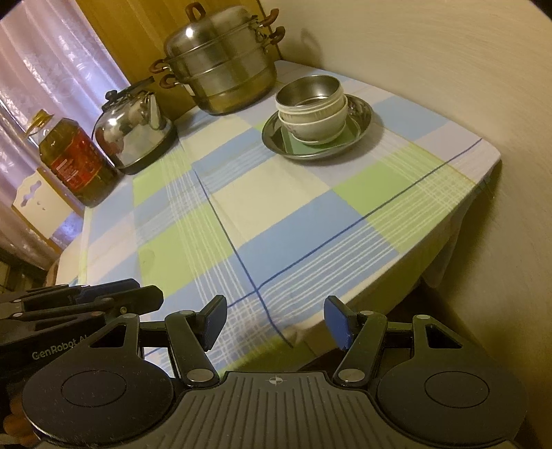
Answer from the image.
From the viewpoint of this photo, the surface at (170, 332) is 8.0 centimetres away.
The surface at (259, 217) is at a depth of 40.0 centimetres.
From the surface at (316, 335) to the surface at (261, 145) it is 38.6 centimetres.
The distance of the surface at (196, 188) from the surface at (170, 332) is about 47.5 centimetres.
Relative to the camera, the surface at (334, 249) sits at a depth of 32.2 centimetres.
